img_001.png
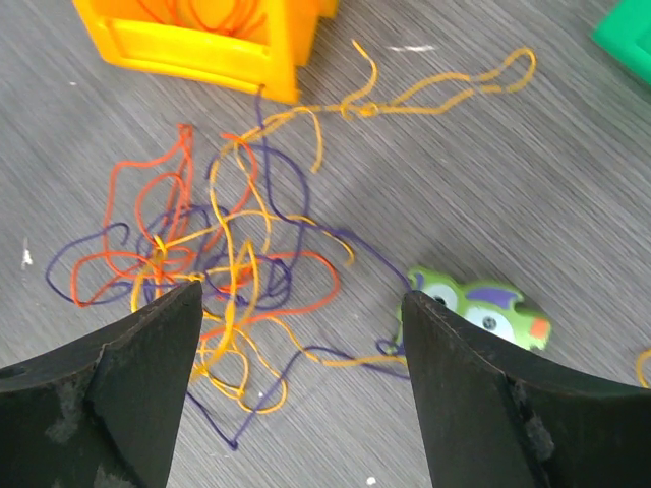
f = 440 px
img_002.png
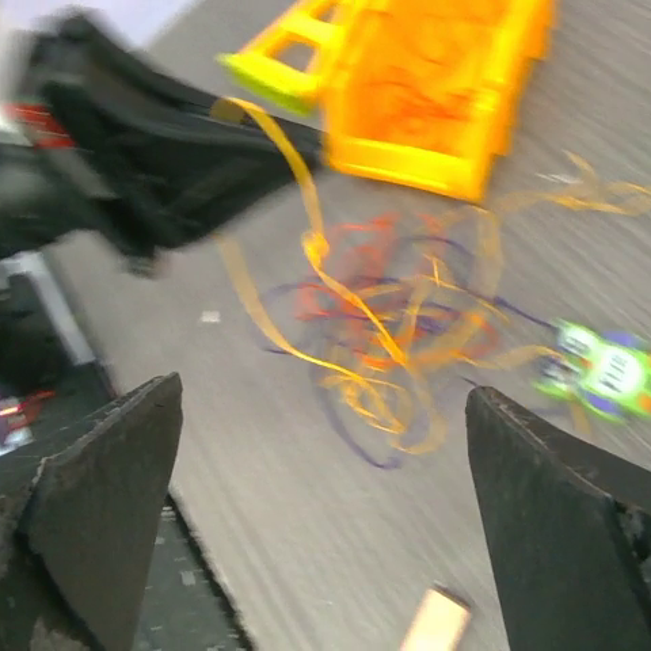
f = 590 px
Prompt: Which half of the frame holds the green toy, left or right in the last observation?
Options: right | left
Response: right

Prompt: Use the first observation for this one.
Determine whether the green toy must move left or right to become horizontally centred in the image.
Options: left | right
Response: left

